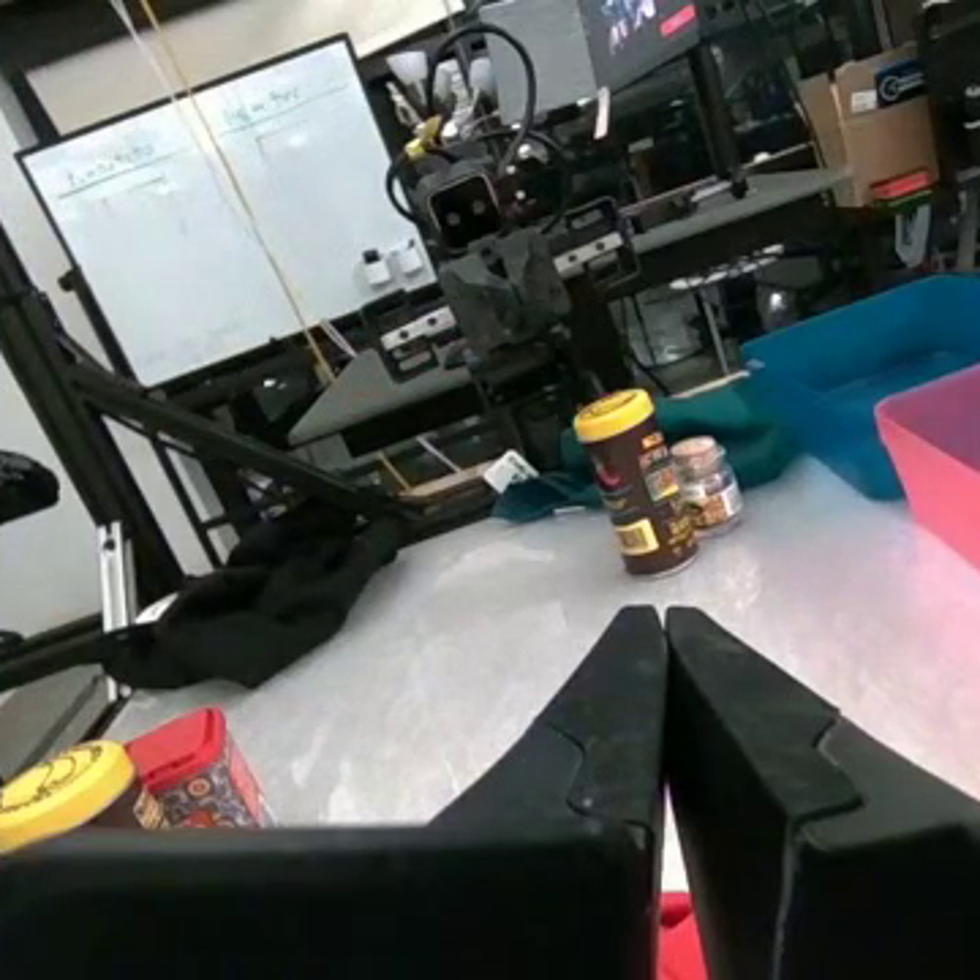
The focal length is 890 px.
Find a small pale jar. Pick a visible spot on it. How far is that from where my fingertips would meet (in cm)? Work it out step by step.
Where the fingertips would meet: pixel (672, 643), depth ≈ 10.9 cm
Small pale jar: pixel (706, 483), depth ≈ 57.9 cm
Forward = object depth - fingertip depth = 57.9 - 10.9 = 47.0 cm
Right of the fingertips ≈ 6.8 cm
Down from the fingertips ≈ -2.5 cm
Distance = sqrt(forward^2 + right^2 + down^2) = sqrt(47.0^2 + 6.8^2 + (-2.5)^2) = 47.6 cm
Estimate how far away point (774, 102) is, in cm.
272.9
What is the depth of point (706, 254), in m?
1.086
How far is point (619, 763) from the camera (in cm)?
6.6
